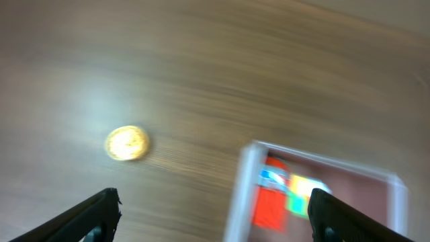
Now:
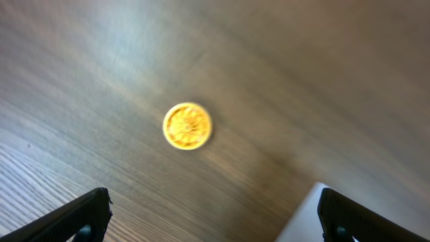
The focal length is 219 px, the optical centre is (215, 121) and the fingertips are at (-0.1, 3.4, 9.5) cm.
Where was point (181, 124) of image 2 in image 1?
[120, 142]
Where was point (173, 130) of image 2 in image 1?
[114, 148]
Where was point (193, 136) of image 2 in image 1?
[133, 148]
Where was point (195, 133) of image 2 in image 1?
[135, 146]
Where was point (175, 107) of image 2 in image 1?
[113, 131]
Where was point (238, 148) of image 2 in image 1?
[178, 148]
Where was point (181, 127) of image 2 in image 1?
[121, 144]
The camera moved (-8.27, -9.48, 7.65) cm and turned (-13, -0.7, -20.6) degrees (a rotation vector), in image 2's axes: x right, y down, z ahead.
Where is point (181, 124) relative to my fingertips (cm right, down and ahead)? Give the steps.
Same point in image 1: (120, 142)
Lens distortion: small
Without the rotation = (120, 142) rotated by (13, 0.7, 20.6) degrees = (129, 58)
Shift in y = 58 - 124 = -66 px
Pixels from centre = 58 - 121 = -63 px
Depth = (focal length × move down - pixels from centre × move ahead) / shift = (219 × (-9.48) - (-63) × 7.65) / (-66) = (-2076.12 - (-481.95)) / (-66) = -1594.17 / (-66) = 24.2 cm
Right of the camera = (x - centre x) × depth / focal length = (181 - 215) × 24.2 / 219 = -3.8 cm
Down from the camera = (y - centre y) × depth / focal length = (124 - 121) × 24.2 / 219 = 0.3 cm
From the fingertips = (right, down, depth) - fingertips = (-3.8, 0.3, 24.2) - (-0.1, 3.4, 9.5) = (-3.7, -3.1, 14.7) cm
Is that point where the fingertips would close? no
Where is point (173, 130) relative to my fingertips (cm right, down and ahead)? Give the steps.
Same point in image 1: (114, 148)
Lens distortion: small
Without the rotation = (114, 148) rotated by (13, 0.7, 20.6) degrees = (121, 62)
Shift in y = 62 - 130 = -68 px
Pixels from centre = 62 - 121 = -59 px
Depth = (focal length × move down - pixels from centre × move ahead) / shift = (219 × (-9.48) - (-59) × 7.65) / (-68) = (-2076.12 - (-451.35)) / (-68) = -1624.77 / (-68) = 23.9 cm
Right of the camera = (x - centre x) × depth / focal length = (173 - 215) × 23.9 / 219 = -4.6 cm
Down from the camera = (y - centre y) × depth / focal length = (130 - 121) × 23.9 / 219 = 1.0 cm
From the fingertips = (right, down, depth) - fingertips = (-4.6, 1.0, 23.9) - (-0.1, 3.4, 9.5) = (-4.5, -2.4, 14.4) cm
Is that point where the fingertips would close? no
